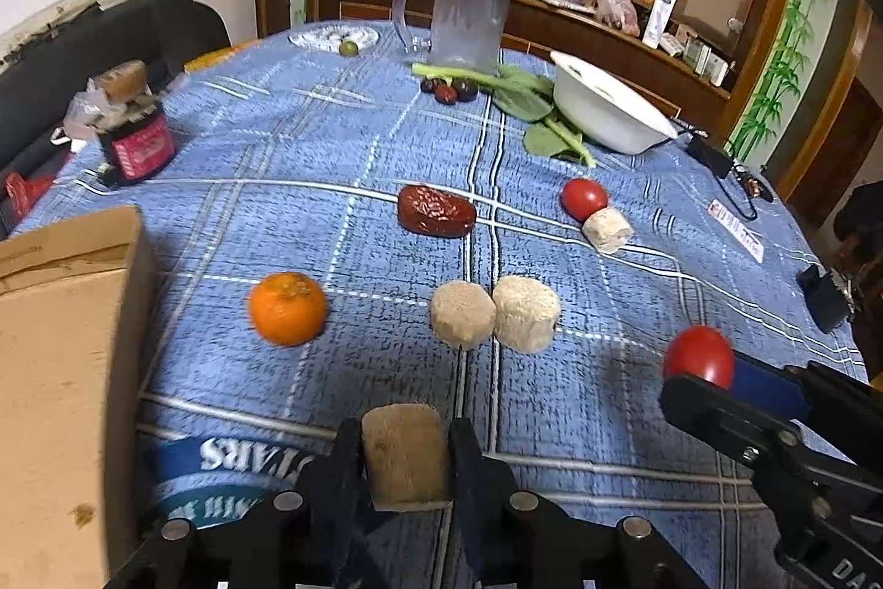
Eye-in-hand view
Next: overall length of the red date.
43 mm
